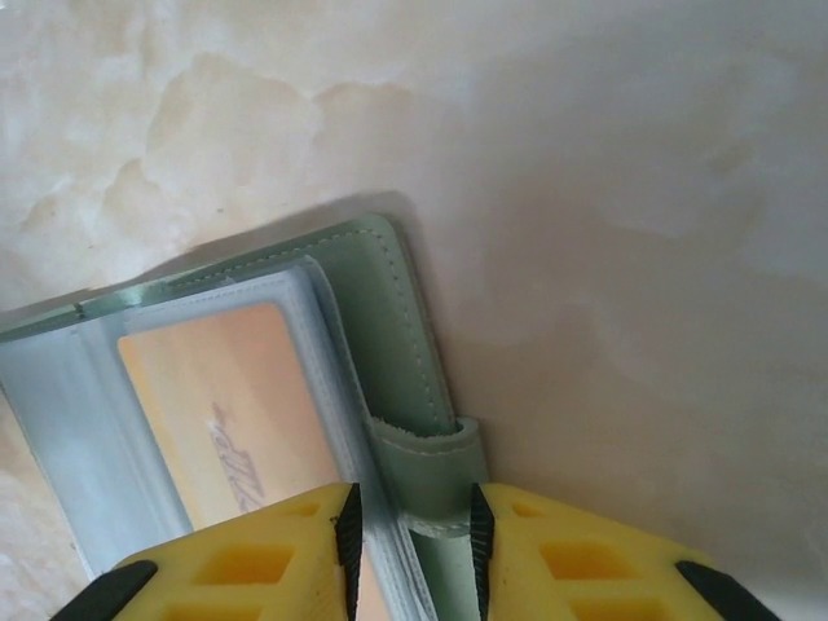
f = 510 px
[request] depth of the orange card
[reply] ~11.2 cm
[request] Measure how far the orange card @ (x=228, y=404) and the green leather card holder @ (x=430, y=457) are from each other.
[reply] ~4.8 cm
